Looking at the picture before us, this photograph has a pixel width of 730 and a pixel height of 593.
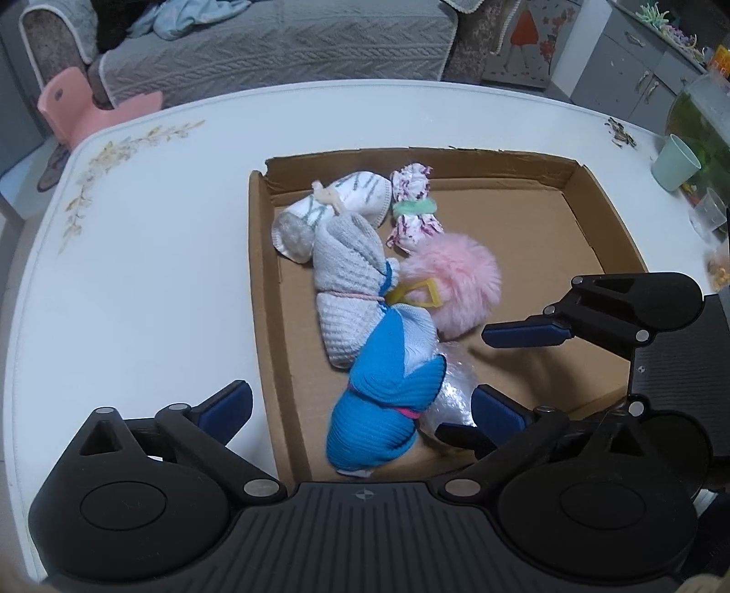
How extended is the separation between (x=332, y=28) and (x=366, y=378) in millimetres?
1023

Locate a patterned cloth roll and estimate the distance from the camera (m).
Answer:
(413, 205), 0.243 m

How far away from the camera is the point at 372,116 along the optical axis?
0.337 m

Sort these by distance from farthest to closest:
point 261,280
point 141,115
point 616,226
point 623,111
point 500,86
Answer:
point 500,86, point 623,111, point 141,115, point 616,226, point 261,280

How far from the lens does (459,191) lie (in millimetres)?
294

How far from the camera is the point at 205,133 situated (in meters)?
0.310

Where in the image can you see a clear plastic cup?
(709,211)

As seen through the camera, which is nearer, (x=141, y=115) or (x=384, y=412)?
(x=384, y=412)

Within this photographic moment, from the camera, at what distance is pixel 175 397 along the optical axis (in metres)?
0.205

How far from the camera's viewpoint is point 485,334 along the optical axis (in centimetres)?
20.3

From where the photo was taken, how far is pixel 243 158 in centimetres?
29.6

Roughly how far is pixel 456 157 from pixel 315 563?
29.4cm

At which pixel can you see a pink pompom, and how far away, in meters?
(456,283), 0.195 meters

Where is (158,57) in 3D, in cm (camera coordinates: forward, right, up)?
(62.0, -58.6, 72.0)

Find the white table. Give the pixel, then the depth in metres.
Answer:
(136, 273), 0.238 metres

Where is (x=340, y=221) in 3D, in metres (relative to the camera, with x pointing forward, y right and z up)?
(0.205, -0.016, 0.056)

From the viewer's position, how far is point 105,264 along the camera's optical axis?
23.8cm

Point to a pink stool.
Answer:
(68, 105)

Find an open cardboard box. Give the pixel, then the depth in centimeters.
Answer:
(261, 273), 19.7 centimeters

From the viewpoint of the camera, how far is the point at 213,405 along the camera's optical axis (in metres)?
0.101

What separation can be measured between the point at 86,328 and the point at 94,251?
0.080 metres

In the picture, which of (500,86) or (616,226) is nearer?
(616,226)

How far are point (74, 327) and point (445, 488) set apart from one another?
1.008 feet
